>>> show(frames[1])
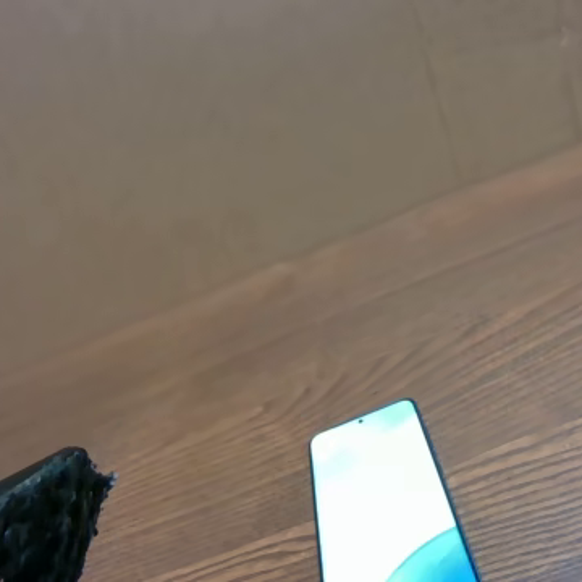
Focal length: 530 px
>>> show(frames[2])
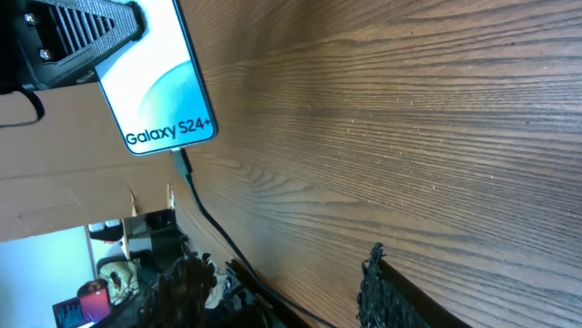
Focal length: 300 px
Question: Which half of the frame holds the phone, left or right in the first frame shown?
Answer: right

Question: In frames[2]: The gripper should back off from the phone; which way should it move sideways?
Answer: right

